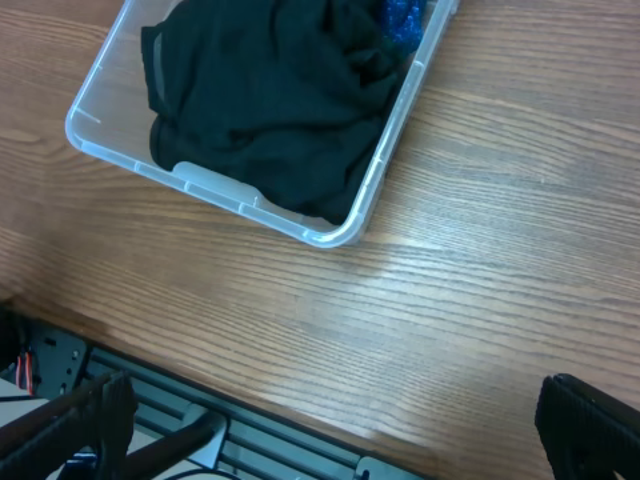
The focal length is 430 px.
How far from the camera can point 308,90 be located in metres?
0.32

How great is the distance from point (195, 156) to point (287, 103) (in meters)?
0.11

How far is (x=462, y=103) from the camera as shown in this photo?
1.446 ft

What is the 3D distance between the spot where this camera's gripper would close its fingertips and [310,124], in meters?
0.26

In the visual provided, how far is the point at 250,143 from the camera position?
0.34m

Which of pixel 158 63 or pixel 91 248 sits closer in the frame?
pixel 158 63

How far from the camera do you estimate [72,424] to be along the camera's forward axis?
75 mm

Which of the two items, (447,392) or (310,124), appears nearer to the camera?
(310,124)

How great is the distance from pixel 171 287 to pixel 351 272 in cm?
20.0

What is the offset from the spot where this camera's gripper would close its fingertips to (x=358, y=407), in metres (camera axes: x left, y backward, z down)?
(-0.034, -0.319, 0.126)

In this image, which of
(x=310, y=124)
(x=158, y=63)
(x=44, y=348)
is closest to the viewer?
(x=310, y=124)

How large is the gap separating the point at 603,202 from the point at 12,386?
65.3cm

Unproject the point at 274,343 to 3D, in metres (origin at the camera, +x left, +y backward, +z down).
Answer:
(0.046, -0.443, 0.105)

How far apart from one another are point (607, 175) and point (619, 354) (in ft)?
0.54

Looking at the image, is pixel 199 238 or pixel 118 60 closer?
pixel 118 60

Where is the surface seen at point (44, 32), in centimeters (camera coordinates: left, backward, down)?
(36.9, -58.7, -27.8)

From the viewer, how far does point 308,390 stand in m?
0.43

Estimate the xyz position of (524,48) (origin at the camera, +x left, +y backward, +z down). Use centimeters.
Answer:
(-21.2, -43.6, -19.8)

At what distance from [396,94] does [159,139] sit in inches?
8.88

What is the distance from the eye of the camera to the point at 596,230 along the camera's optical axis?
15.42 inches

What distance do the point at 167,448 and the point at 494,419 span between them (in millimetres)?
282

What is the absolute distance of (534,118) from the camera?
0.42 metres

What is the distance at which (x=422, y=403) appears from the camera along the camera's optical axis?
1.316 ft

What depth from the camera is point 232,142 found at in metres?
0.34

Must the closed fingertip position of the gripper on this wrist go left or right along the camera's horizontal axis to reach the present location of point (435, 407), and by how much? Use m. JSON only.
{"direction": "right", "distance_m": 0.104}

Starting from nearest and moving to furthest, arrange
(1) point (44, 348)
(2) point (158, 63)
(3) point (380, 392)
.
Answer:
(2) point (158, 63) < (3) point (380, 392) < (1) point (44, 348)

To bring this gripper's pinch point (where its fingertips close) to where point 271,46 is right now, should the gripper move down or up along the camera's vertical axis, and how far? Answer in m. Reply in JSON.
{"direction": "up", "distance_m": 0.175}
